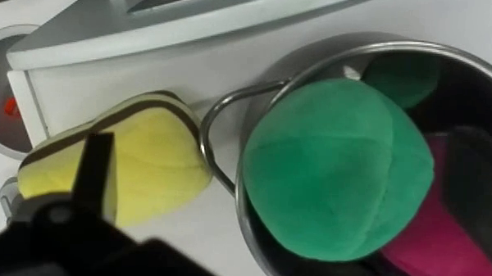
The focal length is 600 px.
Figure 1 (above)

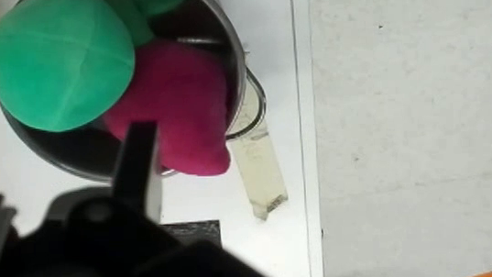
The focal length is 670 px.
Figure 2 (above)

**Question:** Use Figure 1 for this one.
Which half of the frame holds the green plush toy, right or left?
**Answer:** right

